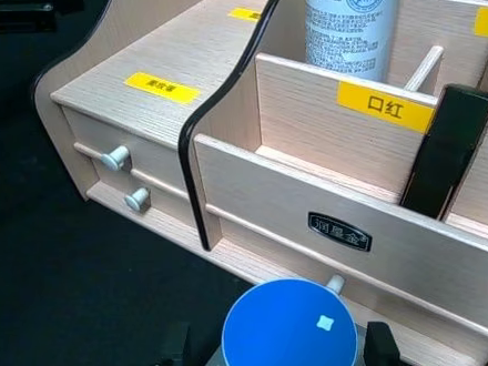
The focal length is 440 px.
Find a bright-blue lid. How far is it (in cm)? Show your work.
Position in the image: (288, 338)
Opposite edges: (222, 342), (356, 342)
Size in pixels = 356 - 222 = 134 px
Actual size ≈ 5.2 cm
Depth = focal length × actual size / size in pixels = 440 × 5.2 / 134 = 17.1 cm
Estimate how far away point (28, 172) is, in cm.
33.6
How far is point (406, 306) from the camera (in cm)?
20.7
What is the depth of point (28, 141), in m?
0.365
